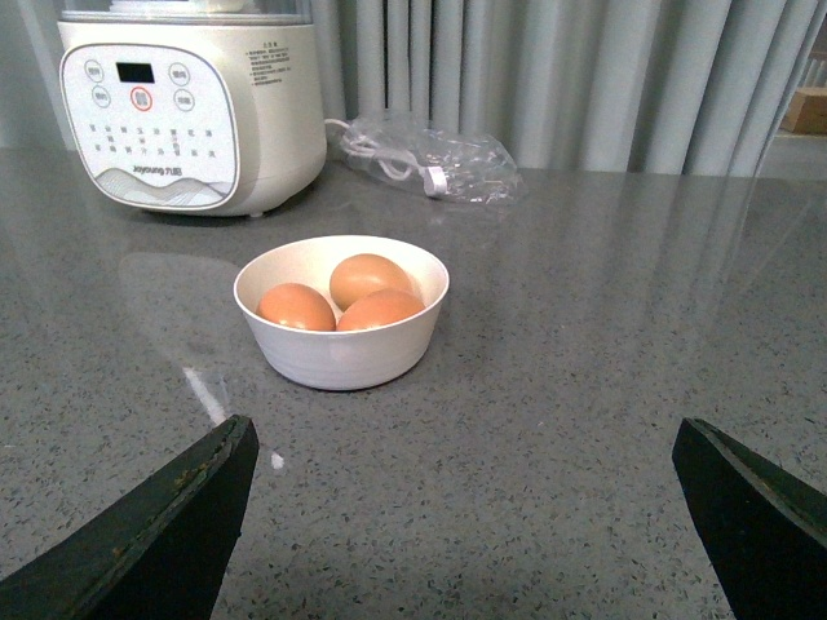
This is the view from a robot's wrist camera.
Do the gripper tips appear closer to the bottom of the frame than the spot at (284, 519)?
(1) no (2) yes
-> 1
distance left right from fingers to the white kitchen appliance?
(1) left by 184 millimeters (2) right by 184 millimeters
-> 1
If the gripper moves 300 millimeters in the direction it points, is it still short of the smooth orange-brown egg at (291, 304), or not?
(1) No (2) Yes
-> 1
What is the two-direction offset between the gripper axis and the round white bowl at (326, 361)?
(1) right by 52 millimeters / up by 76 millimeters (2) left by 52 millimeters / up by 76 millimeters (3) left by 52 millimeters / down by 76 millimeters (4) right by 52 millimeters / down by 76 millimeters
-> 3
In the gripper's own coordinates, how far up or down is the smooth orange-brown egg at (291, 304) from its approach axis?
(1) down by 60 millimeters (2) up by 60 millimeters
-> 1
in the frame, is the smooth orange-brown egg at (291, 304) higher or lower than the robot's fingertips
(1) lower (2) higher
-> 2
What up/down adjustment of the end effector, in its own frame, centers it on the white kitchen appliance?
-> Up by 17 millimeters.
